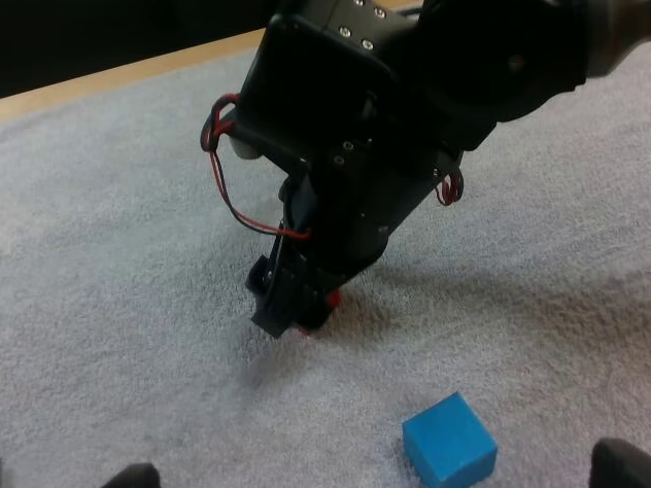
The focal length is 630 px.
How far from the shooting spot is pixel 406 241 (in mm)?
456

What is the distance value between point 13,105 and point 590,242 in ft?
1.666

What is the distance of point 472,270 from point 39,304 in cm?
30.8

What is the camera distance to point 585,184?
18.46 inches

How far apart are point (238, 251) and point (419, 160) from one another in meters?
0.207

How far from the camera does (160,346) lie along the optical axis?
427 millimetres

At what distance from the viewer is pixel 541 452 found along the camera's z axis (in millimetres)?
361

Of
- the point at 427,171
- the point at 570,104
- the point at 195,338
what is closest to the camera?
the point at 427,171

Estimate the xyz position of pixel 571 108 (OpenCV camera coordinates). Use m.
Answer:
(0.201, -0.111, 0.516)

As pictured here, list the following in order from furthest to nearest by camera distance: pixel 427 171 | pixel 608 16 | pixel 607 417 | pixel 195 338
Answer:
pixel 195 338
pixel 607 417
pixel 427 171
pixel 608 16

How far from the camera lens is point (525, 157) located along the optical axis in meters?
0.490

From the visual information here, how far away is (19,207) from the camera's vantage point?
512 millimetres

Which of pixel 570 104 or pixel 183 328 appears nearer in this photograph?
pixel 183 328

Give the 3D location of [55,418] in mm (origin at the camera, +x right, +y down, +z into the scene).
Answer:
(-172, 111, 404)

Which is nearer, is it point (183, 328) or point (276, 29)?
point (276, 29)

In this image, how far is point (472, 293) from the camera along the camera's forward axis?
425 mm

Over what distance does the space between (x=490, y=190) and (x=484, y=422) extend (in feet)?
0.592

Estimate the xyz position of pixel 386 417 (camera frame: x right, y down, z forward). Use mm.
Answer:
(38, 106, 383)

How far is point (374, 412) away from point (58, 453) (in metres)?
0.196

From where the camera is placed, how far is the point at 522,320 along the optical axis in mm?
410

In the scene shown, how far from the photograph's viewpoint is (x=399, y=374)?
39.8 centimetres

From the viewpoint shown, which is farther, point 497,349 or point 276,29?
point 497,349

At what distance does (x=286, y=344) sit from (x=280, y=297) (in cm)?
6.7
